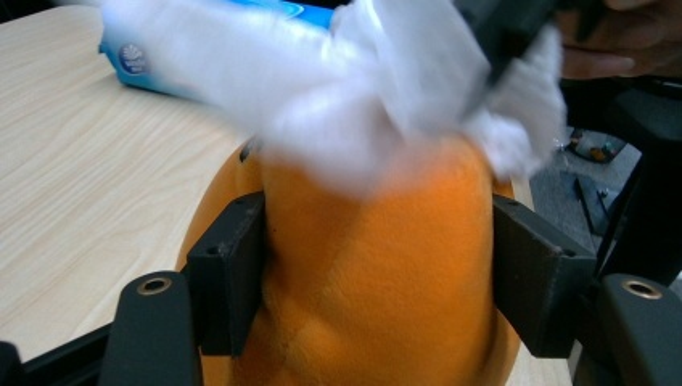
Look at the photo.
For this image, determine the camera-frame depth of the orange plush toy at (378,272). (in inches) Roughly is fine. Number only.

3

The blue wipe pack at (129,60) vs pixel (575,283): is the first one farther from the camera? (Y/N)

Y

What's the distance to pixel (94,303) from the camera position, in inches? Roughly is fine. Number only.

7

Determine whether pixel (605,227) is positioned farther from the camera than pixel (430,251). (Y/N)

Y

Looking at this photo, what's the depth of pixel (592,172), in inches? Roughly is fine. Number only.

54

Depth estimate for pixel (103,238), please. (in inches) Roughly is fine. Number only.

8

